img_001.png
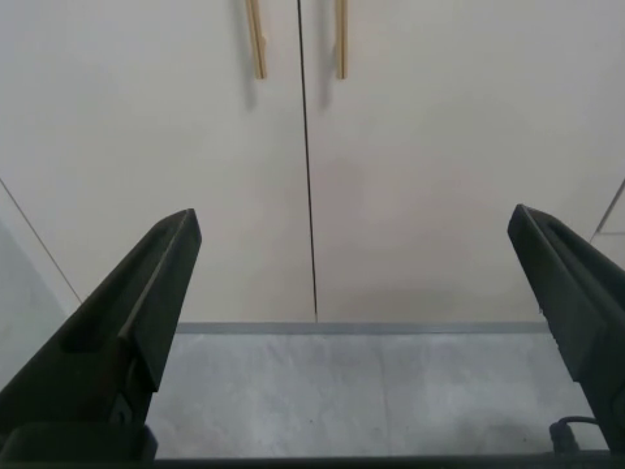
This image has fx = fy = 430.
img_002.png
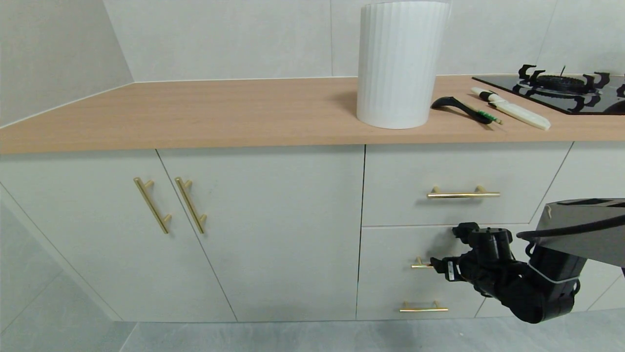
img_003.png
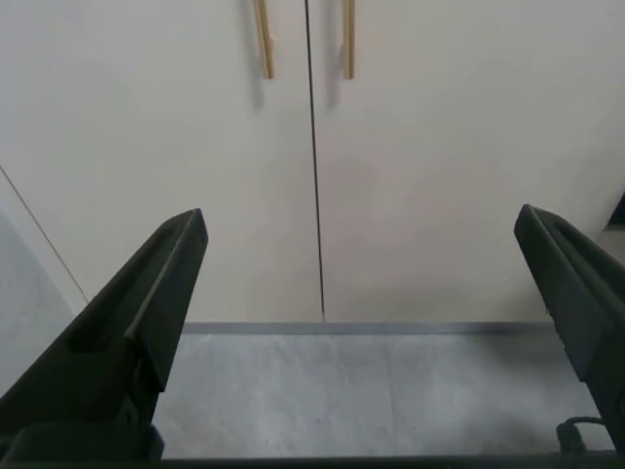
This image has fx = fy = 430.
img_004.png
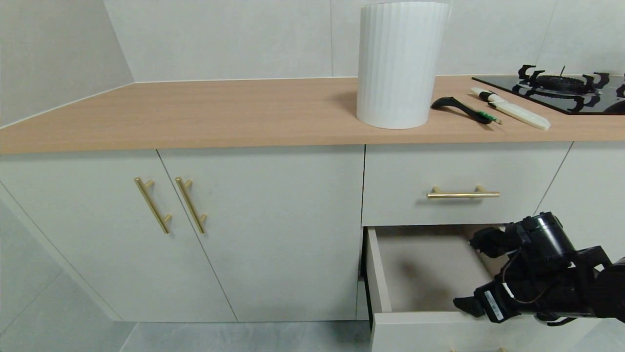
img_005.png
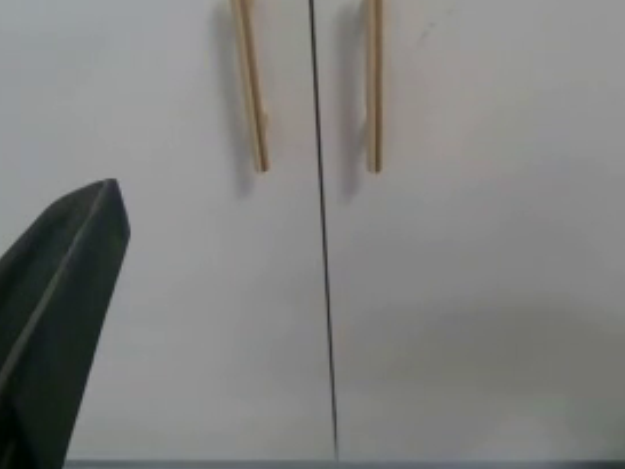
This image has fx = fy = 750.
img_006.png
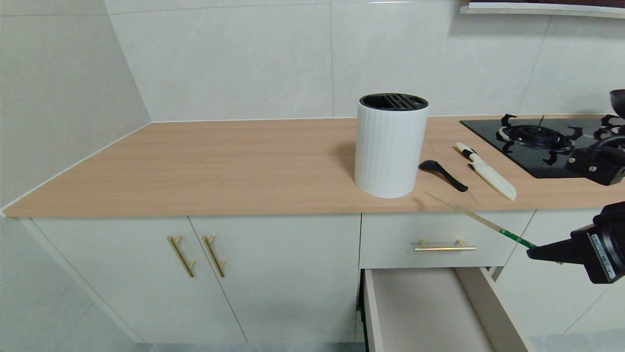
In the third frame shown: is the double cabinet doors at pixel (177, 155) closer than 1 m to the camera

Yes

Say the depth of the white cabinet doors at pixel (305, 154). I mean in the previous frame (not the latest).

0.541 m

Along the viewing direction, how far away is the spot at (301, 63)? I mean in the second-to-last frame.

0.488 m

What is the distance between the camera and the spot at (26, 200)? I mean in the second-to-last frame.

0.582 m

